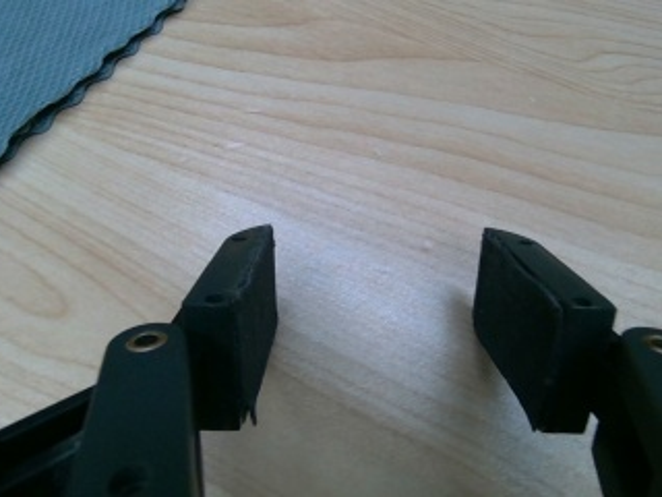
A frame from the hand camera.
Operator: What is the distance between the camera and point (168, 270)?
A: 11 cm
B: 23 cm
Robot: A
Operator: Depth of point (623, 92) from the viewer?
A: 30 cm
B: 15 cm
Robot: B
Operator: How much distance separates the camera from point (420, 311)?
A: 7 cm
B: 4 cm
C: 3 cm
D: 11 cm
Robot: D
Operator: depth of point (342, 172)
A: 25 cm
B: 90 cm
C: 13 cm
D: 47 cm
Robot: C
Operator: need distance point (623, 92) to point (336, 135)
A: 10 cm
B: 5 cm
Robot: A
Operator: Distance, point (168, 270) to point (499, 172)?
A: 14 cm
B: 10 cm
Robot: B
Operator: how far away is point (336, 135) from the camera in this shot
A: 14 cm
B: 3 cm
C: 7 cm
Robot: A
